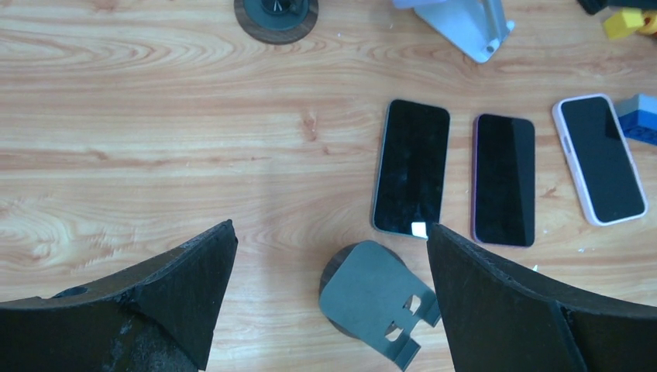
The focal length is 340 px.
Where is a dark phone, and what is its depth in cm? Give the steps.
Position in the image: (505, 136)
Edges: (502, 244), (505, 117)
Apparent span = √((505 − 502)² + (244 − 117)²) = 127 px
Real span ≈ 14.3 cm
Distance = focal length × real span ÷ apparent span = 340 × 14.3 ÷ 127 = 38.3 cm
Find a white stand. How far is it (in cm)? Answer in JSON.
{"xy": [471, 22], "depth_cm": 39.6}
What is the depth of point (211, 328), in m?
0.118
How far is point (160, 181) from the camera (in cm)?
33.2
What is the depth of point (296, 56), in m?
0.372
